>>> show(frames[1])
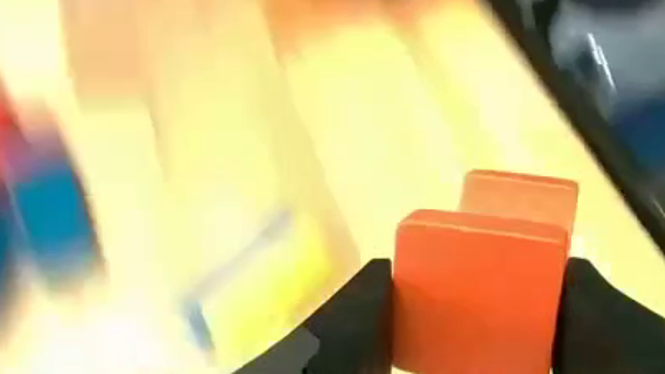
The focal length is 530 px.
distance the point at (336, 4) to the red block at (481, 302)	39 centimeters
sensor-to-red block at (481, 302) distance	9 centimeters
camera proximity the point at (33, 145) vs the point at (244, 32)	The point at (33, 145)
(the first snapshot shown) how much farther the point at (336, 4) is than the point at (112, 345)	17 centimeters
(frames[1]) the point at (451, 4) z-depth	46 centimeters
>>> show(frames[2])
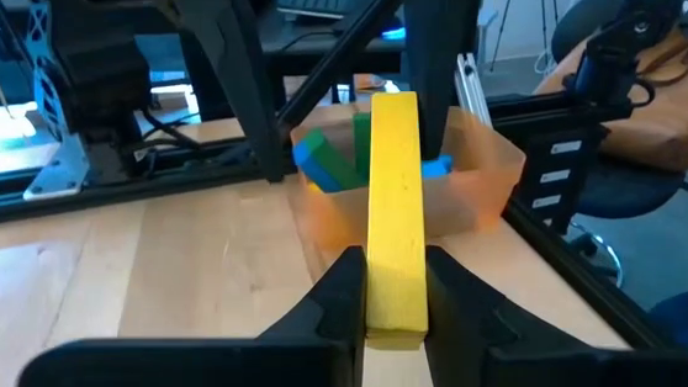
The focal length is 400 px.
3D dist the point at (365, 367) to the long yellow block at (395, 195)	18 centimeters
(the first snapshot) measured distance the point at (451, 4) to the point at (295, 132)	20 centimeters
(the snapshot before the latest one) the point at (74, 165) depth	34 centimeters
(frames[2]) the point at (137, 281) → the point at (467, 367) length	31 centimeters
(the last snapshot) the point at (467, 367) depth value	7 centimeters
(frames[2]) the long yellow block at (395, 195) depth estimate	11 centimeters
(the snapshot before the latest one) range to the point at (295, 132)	37 centimeters
